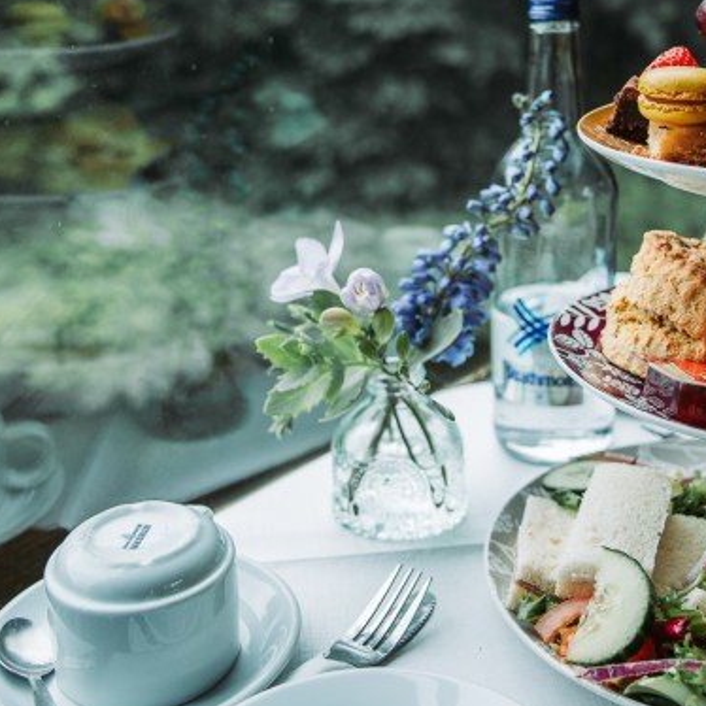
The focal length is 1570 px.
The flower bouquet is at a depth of 32.0 inches.
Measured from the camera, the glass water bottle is 38.5 inches away.
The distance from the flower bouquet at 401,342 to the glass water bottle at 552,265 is 7.7 inches.
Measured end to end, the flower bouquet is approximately 9.5 inches.
